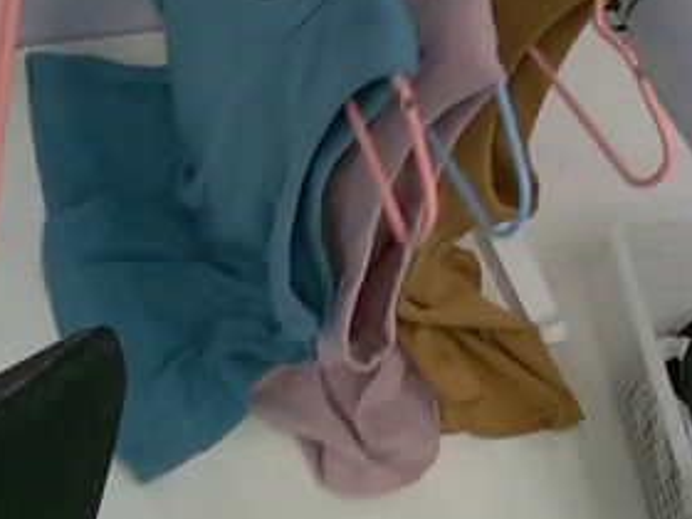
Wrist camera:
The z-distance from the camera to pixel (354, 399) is 0.660m.
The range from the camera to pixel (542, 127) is 0.881m.
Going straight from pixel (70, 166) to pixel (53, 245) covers 0.069m.
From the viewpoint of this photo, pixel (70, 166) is 0.715m away.
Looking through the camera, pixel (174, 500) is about 0.615m away.
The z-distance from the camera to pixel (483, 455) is 0.687m.
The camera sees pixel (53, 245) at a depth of 0.677m.
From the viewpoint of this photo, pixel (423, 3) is 0.372m away.
